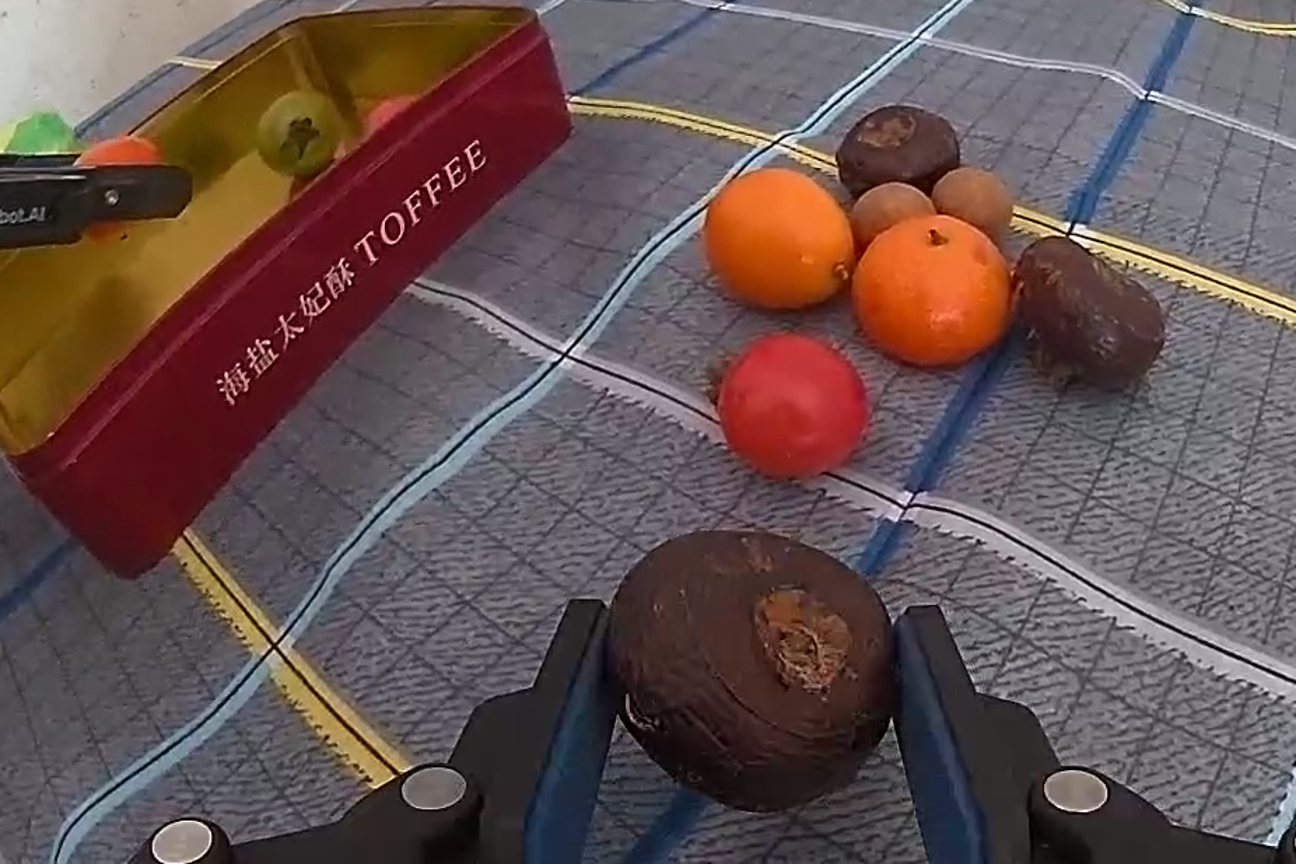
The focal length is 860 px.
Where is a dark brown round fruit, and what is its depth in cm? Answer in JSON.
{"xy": [749, 654], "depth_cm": 10.2}
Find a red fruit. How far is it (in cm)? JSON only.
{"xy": [797, 408], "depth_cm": 17.8}
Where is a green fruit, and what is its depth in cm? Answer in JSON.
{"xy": [298, 136], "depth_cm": 30.7}
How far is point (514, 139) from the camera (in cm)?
28.8
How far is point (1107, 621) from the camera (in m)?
0.16
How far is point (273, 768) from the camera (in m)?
0.15
